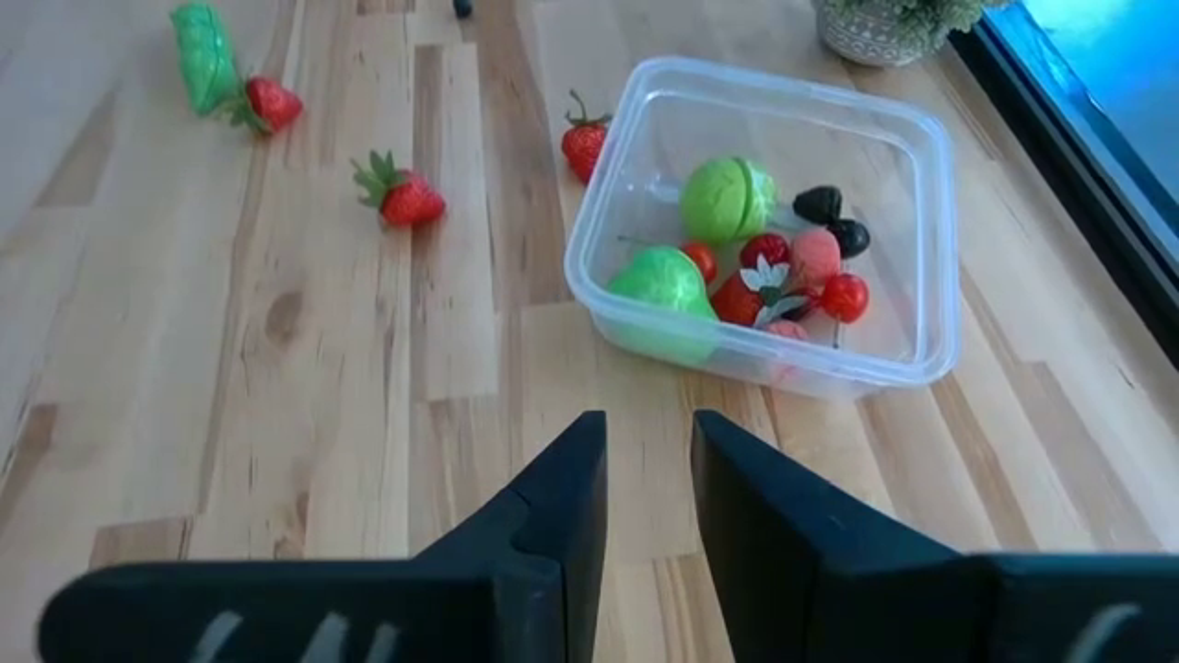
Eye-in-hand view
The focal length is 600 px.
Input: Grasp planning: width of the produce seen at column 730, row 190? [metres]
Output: 0.049 m
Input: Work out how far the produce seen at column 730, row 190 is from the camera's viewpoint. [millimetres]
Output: 314 mm
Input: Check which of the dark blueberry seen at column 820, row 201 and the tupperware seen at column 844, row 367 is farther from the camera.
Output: the dark blueberry
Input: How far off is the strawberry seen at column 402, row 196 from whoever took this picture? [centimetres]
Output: 32.8 cm
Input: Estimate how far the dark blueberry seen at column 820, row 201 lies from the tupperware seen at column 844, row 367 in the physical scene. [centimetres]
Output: 12.5 cm
